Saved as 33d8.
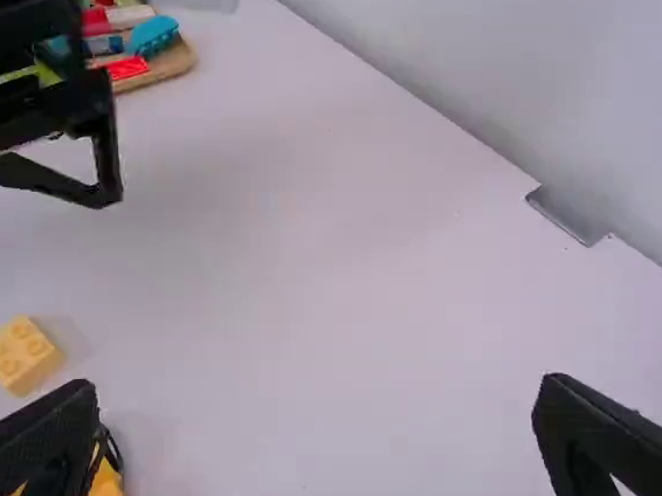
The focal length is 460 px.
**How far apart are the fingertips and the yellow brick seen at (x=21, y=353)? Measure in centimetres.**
24.4

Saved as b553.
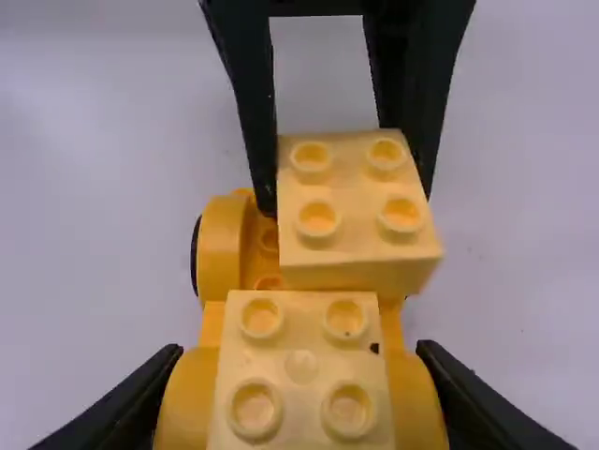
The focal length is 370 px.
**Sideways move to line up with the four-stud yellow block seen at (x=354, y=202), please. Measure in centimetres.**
right by 1.1

